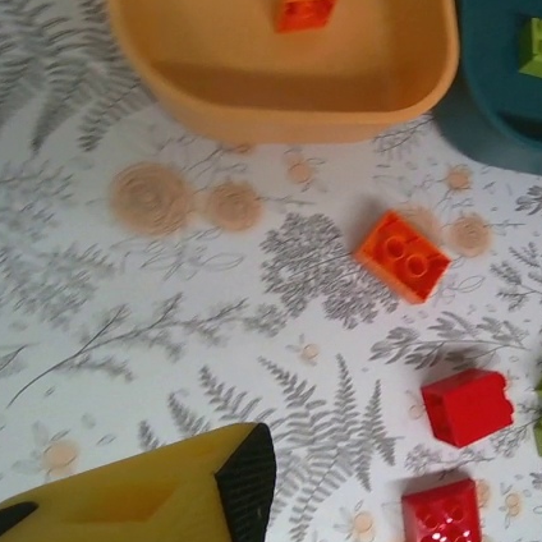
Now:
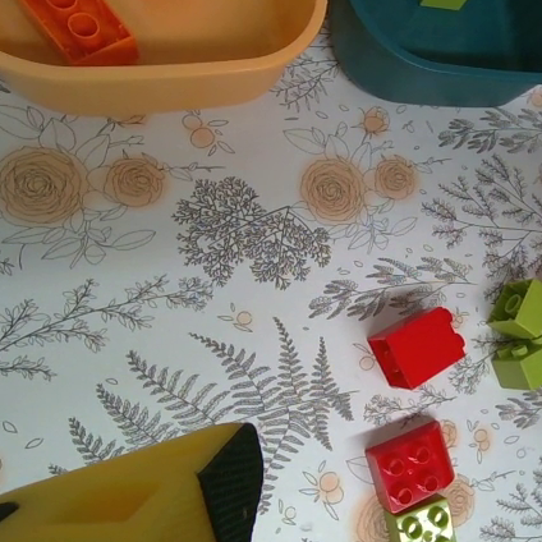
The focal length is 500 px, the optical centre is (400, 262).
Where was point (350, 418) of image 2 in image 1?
[392, 463]
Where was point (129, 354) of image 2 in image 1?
[202, 369]
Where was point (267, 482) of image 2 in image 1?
[306, 512]
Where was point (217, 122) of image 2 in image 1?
[316, 160]
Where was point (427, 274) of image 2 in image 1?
[485, 333]
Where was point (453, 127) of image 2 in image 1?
[531, 193]
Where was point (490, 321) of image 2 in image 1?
[538, 389]
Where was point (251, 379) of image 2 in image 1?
[307, 410]
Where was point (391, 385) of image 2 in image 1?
[436, 437]
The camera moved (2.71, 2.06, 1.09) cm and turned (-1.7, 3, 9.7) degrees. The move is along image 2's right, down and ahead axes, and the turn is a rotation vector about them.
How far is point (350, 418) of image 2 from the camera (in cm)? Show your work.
Same point in image 1: (392, 463)
Lens distortion: small
Without the rotation = (392, 463) rotated by (1.7, -3, -9.7) degrees = (399, 447)
Shift in x = 399 - 350 = 49 px
Pixels from centre = 399 - 400 = -1 px
Depth = (focal length * move right - pixels from centre * move ahead) / shift = (500 * 2.71 - (-1) * 1.09) / 49 = (1355 - (-1.09)) / 49 = 1356.09 / 49 = 27.7 cm
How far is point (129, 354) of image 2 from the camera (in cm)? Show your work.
Same point in image 1: (202, 369)
Lens distortion: small
Without the rotation = (202, 369) rotated by (1.7, -3, -9.7) degrees = (193, 390)
Shift in x = 193 - 129 = 64 px
Pixels from centre = 193 - 400 = -207 px
Depth = (focal length * move right - pixels from centre * move ahead) / shift = (500 * 2.71 - (-207) * 1.09) / 64 = (1355 - (-225.63)) / 64 = 1580.63 / 64 = 24.7 cm
